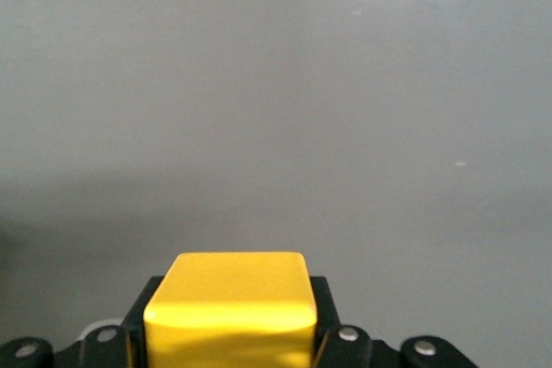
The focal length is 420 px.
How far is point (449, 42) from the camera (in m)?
0.492
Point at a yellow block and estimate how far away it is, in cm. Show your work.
Position in the image: (230, 315)
Opposite edges: (145, 332), (313, 332)
Apparent size = 313 - 145 = 168 px
Physical size ≈ 4.8 cm
Distance from the camera = focal length · physical size / apparent size = 420 · 4.8 / 168 = 12.0 cm
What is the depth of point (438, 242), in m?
0.552
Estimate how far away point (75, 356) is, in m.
0.108
